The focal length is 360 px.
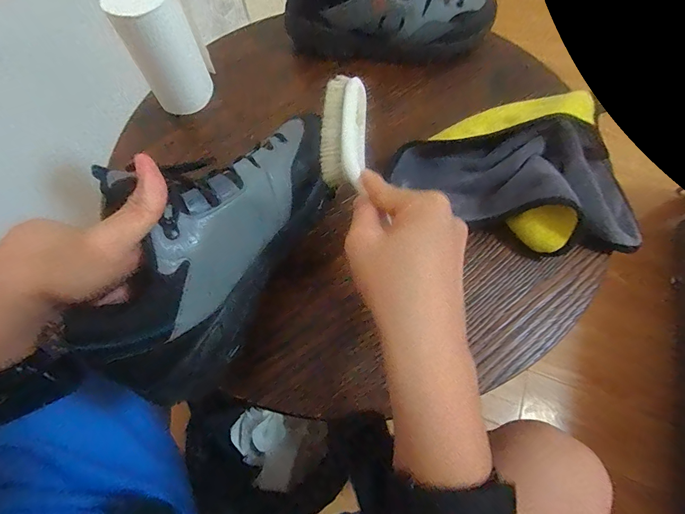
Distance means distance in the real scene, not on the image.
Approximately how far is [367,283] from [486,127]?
0.966 feet

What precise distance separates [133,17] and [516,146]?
0.423 metres

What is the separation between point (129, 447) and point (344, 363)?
33.3 cm

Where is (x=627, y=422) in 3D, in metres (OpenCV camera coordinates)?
(0.659, 0.382, 0.822)

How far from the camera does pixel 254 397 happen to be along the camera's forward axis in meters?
0.317

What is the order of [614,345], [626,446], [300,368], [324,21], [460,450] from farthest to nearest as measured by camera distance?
[614,345] > [626,446] > [324,21] > [300,368] > [460,450]

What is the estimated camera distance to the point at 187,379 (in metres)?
0.260

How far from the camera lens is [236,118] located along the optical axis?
0.478m

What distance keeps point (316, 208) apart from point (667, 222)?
1.201m

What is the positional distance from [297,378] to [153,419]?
0.326m

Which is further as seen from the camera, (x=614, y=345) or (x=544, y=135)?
(x=614, y=345)

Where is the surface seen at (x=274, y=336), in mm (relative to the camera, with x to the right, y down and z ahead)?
(-65, 76, 339)

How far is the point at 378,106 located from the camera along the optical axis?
46.2 cm

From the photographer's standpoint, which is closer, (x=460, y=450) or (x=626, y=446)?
(x=460, y=450)

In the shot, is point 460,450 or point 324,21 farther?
point 324,21

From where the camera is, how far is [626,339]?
0.910 meters

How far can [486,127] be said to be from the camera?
404 millimetres

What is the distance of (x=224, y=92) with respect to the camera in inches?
19.39

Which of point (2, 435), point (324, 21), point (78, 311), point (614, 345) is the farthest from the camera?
point (614, 345)

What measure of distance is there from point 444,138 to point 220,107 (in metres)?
0.297

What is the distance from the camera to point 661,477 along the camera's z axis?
28.38 inches

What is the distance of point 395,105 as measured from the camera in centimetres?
46.4

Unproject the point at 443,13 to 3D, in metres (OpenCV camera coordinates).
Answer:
(0.129, -0.310, 0.452)
